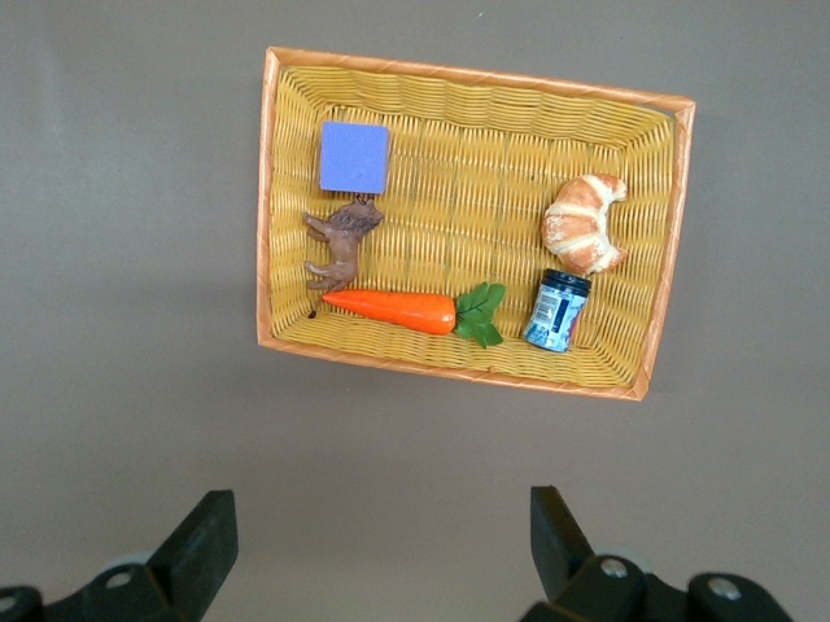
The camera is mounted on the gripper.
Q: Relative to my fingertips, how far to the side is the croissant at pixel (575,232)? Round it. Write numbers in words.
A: Seventeen centimetres to the right
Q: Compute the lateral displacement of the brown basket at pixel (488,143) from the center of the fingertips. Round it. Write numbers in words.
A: Nine centimetres to the right
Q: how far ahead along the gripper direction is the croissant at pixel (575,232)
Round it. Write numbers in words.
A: Thirty-three centimetres
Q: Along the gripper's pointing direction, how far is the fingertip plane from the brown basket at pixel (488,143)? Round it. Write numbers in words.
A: Thirty-eight centimetres
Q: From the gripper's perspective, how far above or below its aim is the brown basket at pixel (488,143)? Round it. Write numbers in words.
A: Nineteen centimetres up
